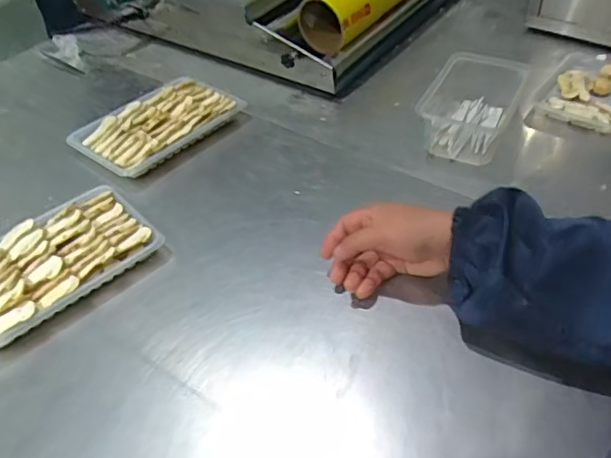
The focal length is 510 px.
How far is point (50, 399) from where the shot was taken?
0.497 m

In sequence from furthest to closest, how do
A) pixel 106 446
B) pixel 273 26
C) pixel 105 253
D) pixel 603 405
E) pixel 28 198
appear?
pixel 273 26
pixel 28 198
pixel 105 253
pixel 106 446
pixel 603 405

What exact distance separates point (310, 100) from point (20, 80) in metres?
0.495

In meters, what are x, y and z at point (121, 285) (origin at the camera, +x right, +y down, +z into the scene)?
(-0.192, 0.063, 0.573)

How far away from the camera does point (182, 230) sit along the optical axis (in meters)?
0.611

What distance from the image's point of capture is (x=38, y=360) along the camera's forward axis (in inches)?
20.77

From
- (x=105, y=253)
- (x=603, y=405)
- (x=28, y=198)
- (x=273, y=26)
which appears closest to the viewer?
(x=603, y=405)

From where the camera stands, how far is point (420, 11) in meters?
0.920

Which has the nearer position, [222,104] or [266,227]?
[266,227]

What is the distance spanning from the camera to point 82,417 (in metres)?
0.480

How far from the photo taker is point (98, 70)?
934mm

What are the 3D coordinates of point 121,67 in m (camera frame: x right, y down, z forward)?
(-0.298, -0.266, 0.926)

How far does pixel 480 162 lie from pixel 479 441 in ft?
1.223

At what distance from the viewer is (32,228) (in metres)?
0.616

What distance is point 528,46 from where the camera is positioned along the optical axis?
2.873 feet

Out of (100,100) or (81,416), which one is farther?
(100,100)

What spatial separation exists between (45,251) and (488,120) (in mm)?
576

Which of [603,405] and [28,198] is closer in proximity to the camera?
[603,405]

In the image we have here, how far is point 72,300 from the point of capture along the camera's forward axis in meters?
0.555

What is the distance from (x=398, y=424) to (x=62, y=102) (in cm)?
75.0

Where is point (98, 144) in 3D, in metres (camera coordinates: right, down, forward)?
(-0.266, -0.108, 0.727)

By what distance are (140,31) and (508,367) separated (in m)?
0.864

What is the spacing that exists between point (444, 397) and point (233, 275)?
0.858 feet
